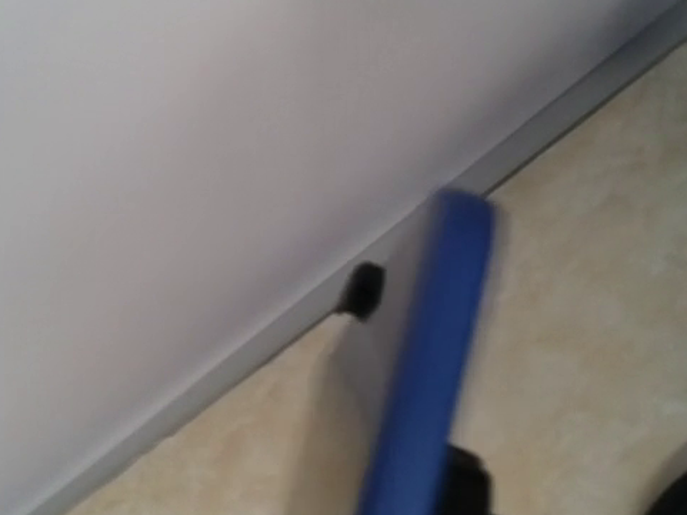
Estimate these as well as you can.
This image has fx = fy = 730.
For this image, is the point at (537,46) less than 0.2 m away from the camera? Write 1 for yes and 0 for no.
0
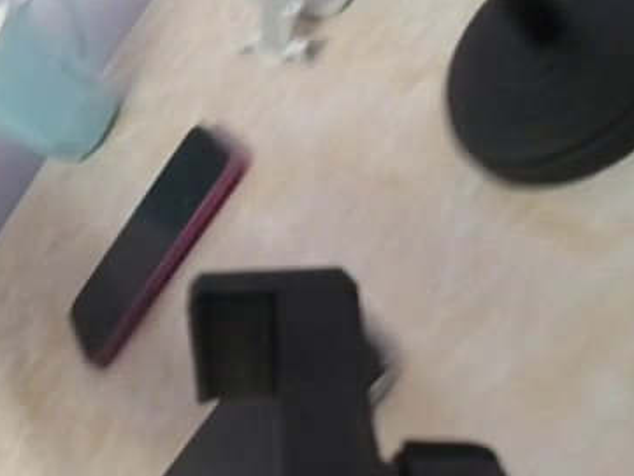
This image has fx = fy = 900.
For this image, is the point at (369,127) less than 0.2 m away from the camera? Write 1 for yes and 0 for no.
0
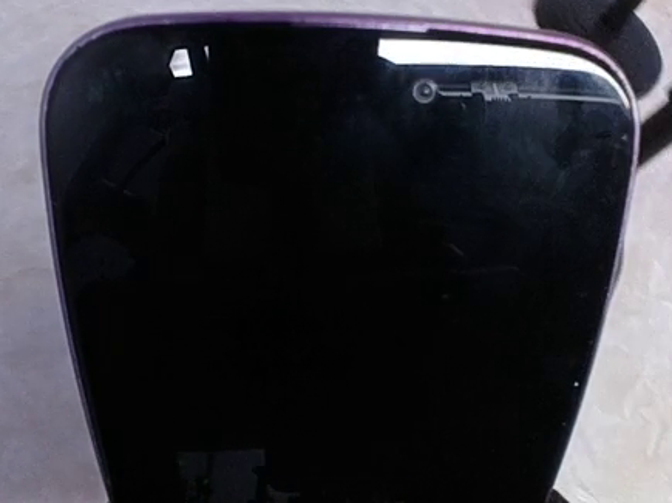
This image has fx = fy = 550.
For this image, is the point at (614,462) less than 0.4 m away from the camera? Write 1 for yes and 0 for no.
1
